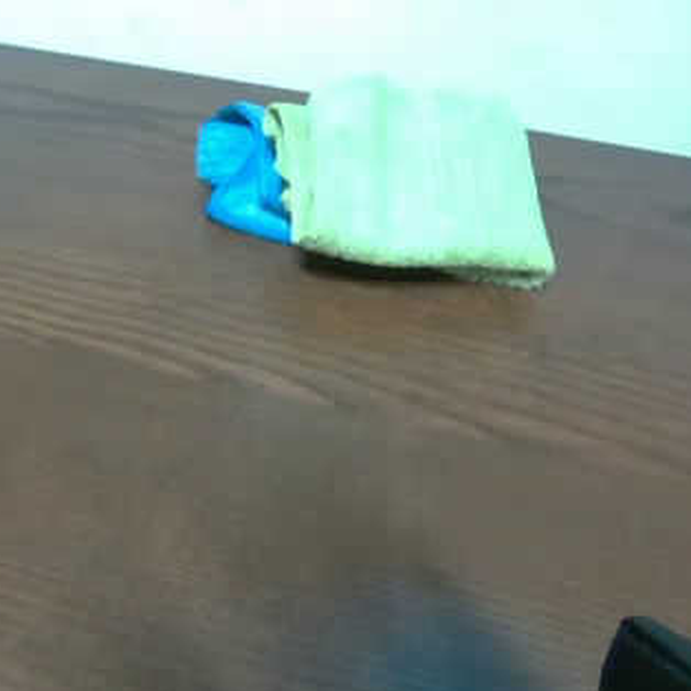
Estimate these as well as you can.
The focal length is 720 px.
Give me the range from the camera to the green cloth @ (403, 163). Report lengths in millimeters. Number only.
381
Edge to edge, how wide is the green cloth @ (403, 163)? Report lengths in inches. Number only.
5.6
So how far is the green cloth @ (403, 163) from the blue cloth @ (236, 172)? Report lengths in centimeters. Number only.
10.1
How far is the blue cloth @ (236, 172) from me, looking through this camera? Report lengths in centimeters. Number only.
42.4
